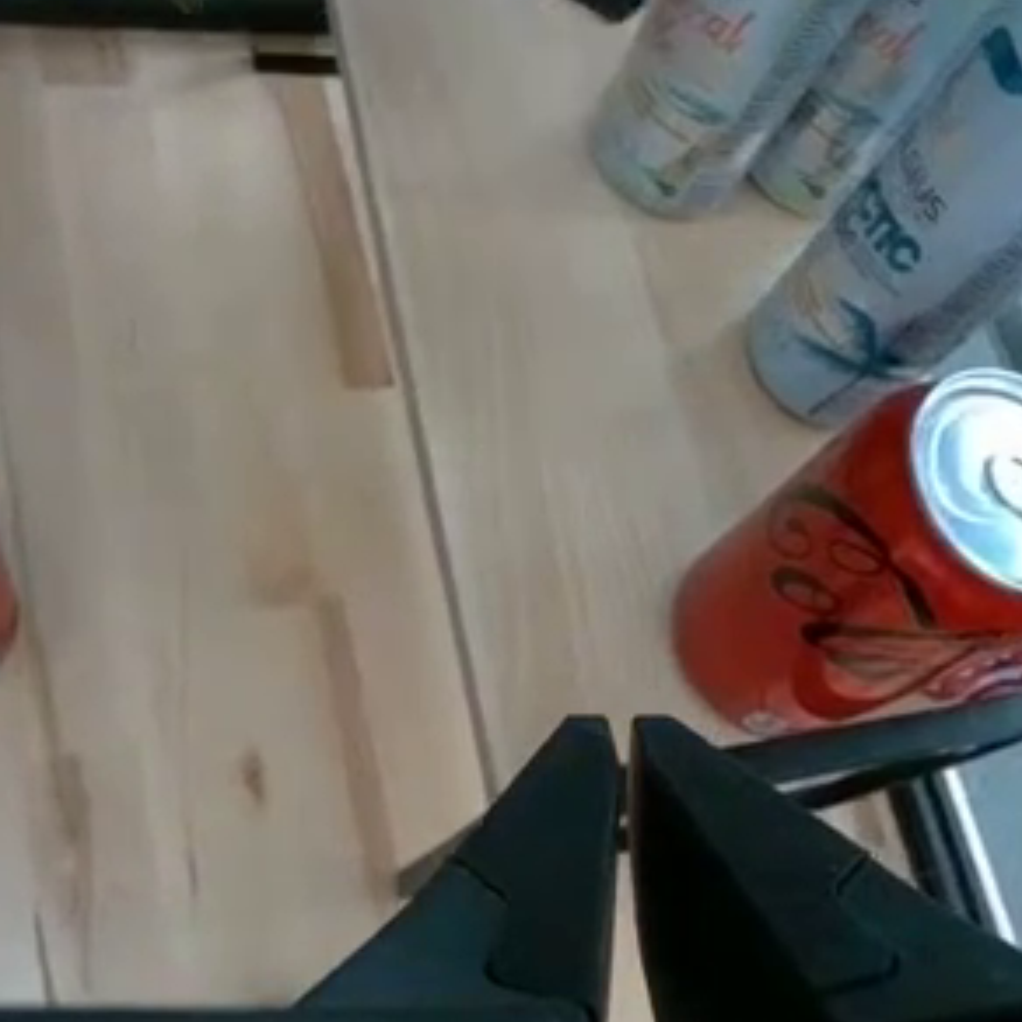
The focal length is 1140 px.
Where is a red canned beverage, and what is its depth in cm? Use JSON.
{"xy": [915, 554], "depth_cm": 24.1}
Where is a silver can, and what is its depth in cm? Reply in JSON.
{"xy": [743, 26], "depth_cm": 32.8}
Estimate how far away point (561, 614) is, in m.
0.338
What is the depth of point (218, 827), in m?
0.428
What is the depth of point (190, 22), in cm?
54.6
